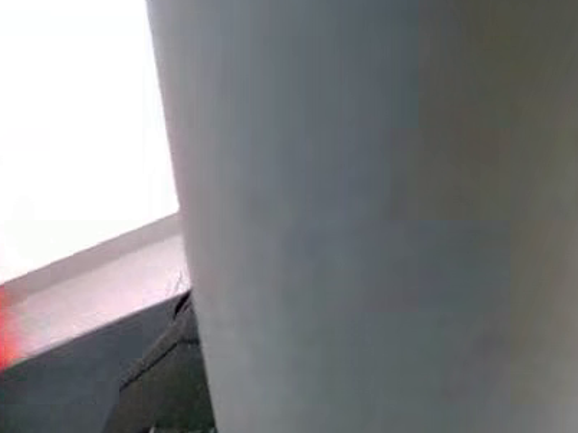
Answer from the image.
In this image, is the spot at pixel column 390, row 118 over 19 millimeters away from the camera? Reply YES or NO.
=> YES
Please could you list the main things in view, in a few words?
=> Large grey surface, bright white area, pale ledge, dark object
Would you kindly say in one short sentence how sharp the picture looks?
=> The picture is soft and blurry, with little fine detail.
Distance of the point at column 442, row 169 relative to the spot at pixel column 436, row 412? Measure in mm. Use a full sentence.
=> The vector from the spot at pixel column 436, row 412 to the point at column 442, row 169 has a length of 24 millimeters.
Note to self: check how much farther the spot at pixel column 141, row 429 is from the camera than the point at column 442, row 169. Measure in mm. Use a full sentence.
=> The spot at pixel column 141, row 429 is farther from the camera than the point at column 442, row 169 by 27 millimeters.
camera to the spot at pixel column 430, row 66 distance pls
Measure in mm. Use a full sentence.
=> The photo places the spot at pixel column 430, row 66 at a depth of 35 millimeters.
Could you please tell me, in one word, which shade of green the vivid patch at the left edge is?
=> Red
